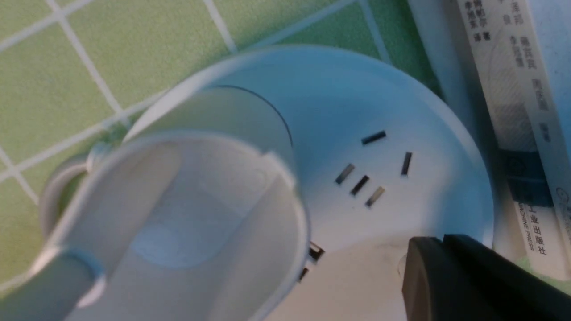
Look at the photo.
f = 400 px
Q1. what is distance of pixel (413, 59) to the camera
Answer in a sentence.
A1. The z-distance from the camera to pixel (413, 59) is 14.4 cm.

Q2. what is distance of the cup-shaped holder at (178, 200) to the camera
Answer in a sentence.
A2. The z-distance from the camera to the cup-shaped holder at (178, 200) is 12.6 cm.

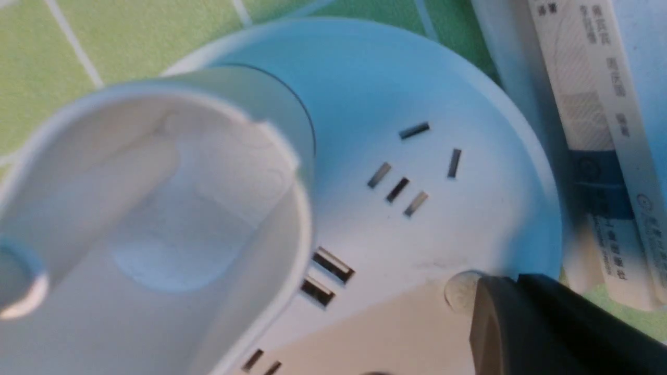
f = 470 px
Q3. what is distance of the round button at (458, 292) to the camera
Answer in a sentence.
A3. The z-distance from the camera to the round button at (458, 292) is 13.1 cm.

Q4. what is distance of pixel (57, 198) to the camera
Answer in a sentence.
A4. The z-distance from the camera to pixel (57, 198) is 6.4 cm.

